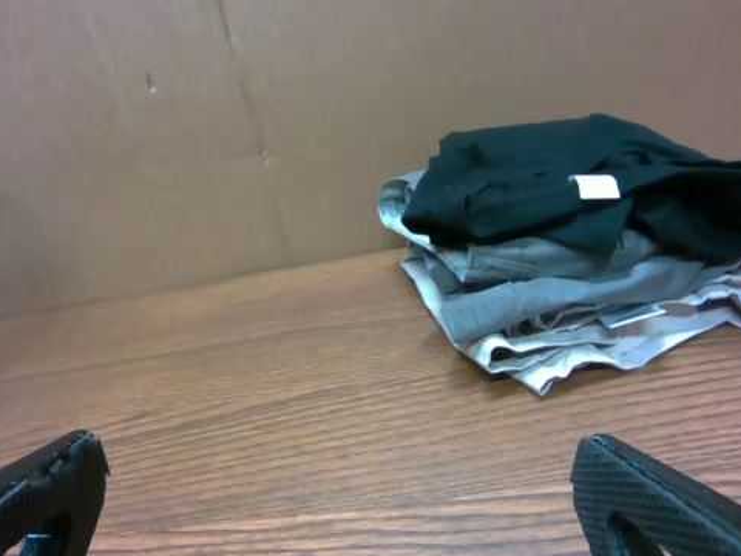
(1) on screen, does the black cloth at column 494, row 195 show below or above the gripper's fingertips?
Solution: above
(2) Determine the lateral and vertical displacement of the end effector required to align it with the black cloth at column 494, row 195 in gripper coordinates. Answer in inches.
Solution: right 4.5in, down 1.1in
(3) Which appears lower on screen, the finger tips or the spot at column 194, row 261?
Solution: the finger tips
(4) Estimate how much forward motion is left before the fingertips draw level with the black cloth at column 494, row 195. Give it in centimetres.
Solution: 29.1cm
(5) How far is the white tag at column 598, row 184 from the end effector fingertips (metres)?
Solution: 0.334m
